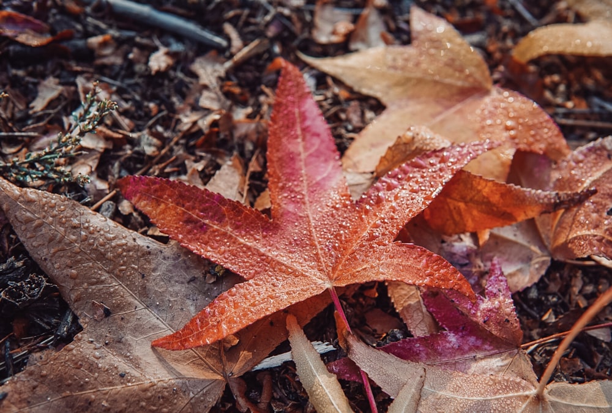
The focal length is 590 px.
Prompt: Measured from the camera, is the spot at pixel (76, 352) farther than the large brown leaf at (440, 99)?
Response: no

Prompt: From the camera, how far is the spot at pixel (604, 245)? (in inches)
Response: around 6.8 in

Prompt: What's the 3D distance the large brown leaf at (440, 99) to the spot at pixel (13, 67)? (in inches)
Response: around 6.1 in

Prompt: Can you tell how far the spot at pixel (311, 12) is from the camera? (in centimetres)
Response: around 25.0 cm

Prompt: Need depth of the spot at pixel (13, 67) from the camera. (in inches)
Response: around 8.3 in

